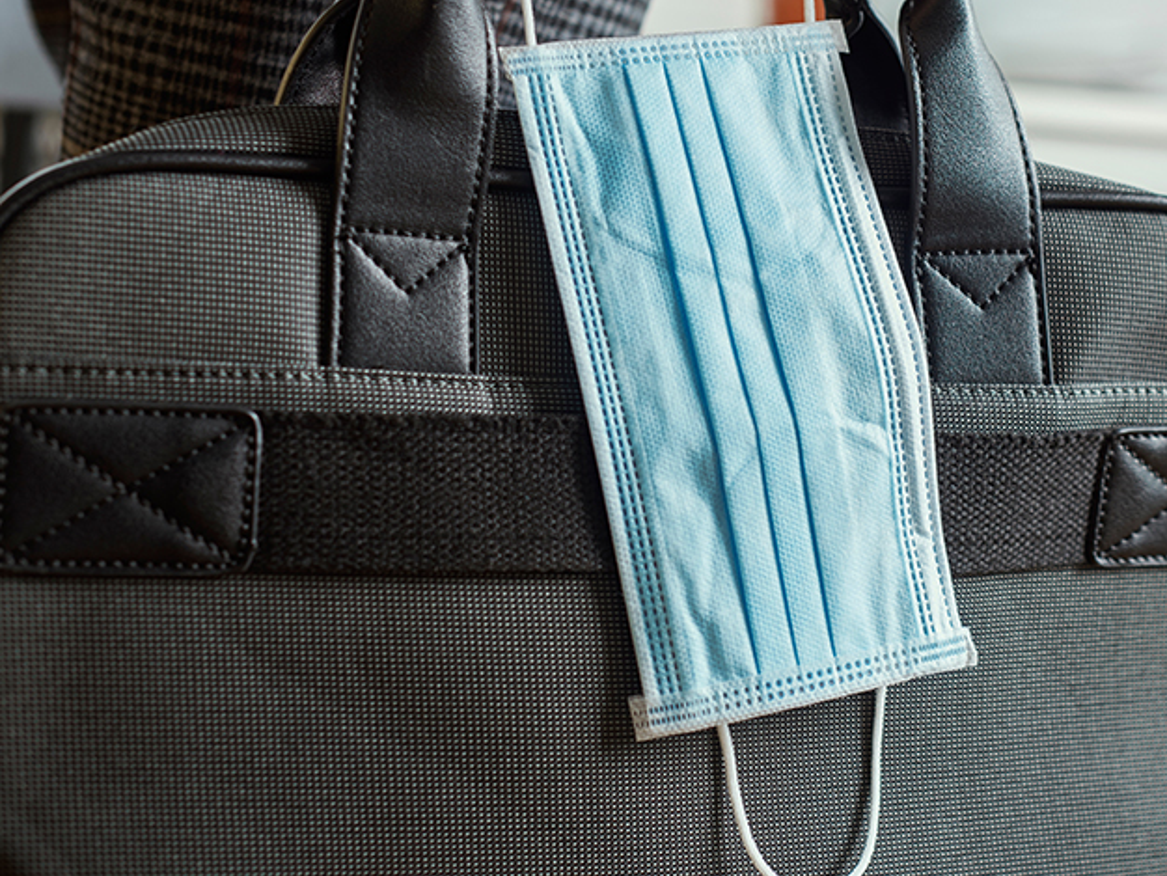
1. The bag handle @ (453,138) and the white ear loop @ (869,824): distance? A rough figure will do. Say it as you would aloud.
Eight inches
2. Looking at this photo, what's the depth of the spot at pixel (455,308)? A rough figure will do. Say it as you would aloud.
Seventeen inches
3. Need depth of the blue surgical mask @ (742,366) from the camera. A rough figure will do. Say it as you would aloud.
Eighteen inches
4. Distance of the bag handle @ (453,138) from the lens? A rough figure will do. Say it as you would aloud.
Seventeen inches
